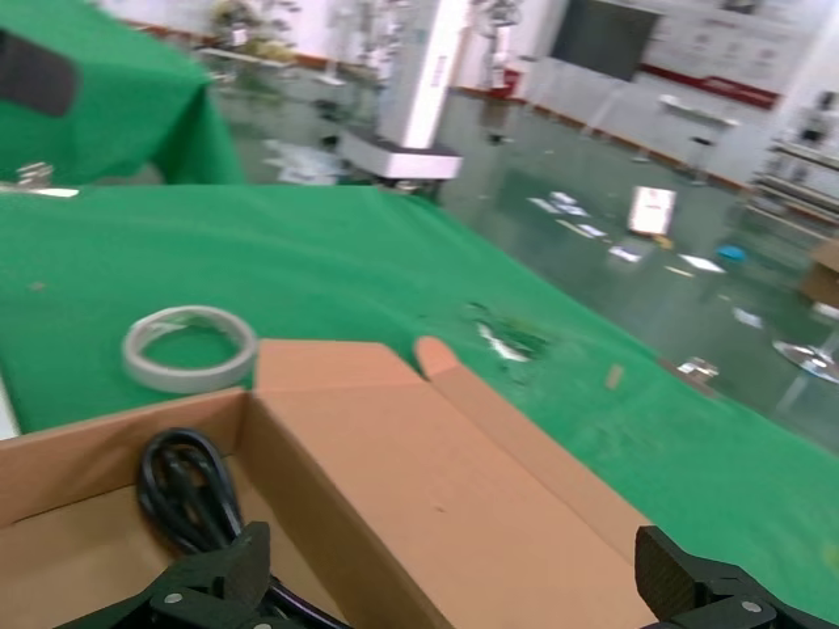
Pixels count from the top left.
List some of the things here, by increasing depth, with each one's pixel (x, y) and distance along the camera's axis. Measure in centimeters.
1. black cable: [185, 488], 27.0 cm
2. open cardboard box: [391, 495], 28.5 cm
3. white tape roll: [150, 374], 35.3 cm
4. white robot pedestal: [401, 146], 307.1 cm
5. white paper sheet: [749, 319], 309.6 cm
6. white paper sheet: [702, 264], 367.2 cm
7. blue round object: [730, 252], 405.2 cm
8. metal rack: [800, 206], 508.2 cm
9. black monitor screen: [610, 39], 587.3 cm

